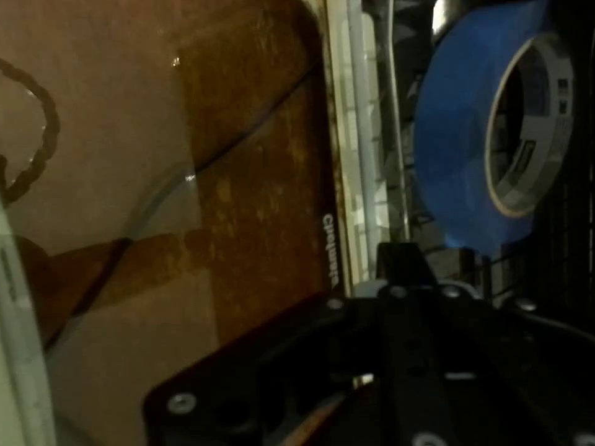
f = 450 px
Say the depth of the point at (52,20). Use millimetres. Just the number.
176
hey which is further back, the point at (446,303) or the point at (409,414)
point at (446,303)
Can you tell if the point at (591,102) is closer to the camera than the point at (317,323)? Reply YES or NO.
NO.
